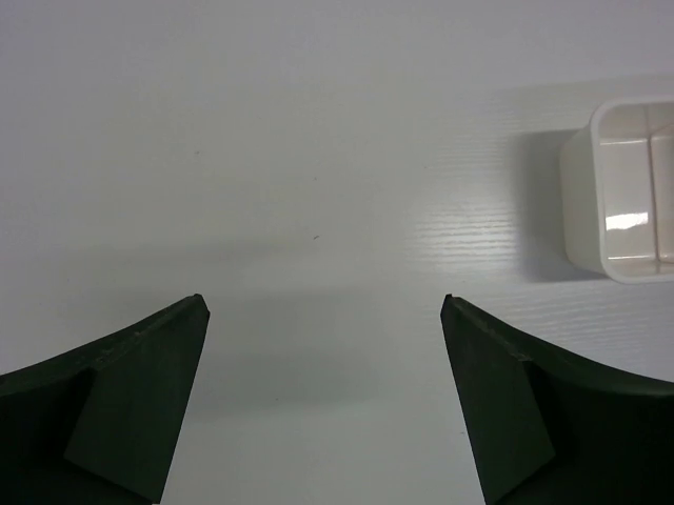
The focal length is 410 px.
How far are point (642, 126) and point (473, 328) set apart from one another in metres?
0.226

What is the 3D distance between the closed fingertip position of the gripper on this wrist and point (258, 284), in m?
0.144

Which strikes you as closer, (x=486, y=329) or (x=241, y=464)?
(x=486, y=329)

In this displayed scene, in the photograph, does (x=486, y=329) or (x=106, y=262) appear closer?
(x=486, y=329)

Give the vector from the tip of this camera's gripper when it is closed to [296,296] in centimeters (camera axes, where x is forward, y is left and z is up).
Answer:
(13.3, 2.4, -1.1)

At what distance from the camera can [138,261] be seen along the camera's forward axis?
0.289 metres

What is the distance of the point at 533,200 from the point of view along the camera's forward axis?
0.274 meters

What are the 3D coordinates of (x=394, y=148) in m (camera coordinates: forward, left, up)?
(0.280, -0.036, 0.071)

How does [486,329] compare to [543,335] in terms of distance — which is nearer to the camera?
[486,329]

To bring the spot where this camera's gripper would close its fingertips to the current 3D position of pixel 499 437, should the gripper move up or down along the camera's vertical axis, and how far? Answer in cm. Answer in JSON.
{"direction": "down", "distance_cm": 2.6}

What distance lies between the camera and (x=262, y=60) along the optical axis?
0.936 feet

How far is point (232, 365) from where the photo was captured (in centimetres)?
28.5

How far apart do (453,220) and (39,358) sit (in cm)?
30.8

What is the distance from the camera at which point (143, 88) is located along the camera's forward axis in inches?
11.42

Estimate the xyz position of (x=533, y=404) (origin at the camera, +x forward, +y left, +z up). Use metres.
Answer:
(0.081, -0.038, -0.030)

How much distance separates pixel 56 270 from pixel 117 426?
256mm

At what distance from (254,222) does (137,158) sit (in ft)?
0.316

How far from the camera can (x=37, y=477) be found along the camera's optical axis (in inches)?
2.67

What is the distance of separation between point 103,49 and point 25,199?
121 millimetres

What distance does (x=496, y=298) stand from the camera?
27.5 cm

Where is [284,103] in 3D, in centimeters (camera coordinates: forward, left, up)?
(28.4, 3.9, 10.3)

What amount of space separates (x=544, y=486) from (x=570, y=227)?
22.1 centimetres

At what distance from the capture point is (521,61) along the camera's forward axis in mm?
275

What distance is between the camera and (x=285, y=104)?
0.932 feet

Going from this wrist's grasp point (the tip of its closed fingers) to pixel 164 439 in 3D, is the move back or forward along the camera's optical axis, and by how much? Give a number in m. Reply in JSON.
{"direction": "back", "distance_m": 0.034}
